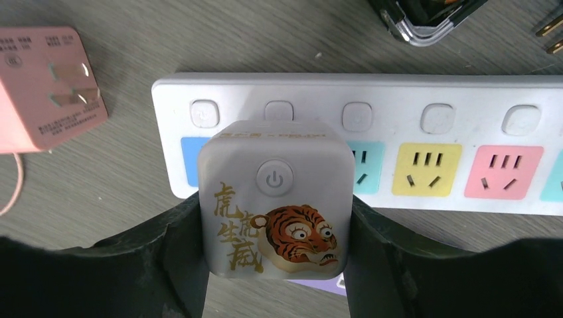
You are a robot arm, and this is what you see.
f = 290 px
The distance between the lens and the point at 394,55 is 16.7 centimetres.
From where the picture was taken, the point at 91,28 is about 17.5 centimetres away.
The point at 37,195 has a depth from the camera of 23.8 centimetres.
The distance from the camera to the point at 230,101 is 15.5 centimetres.
The scene depth at the point at 194,154 is 16.9 centimetres.
The distance from the camera to the point at 447,216 exceeds that to the point at 288,211 by 10.9 centimetres.
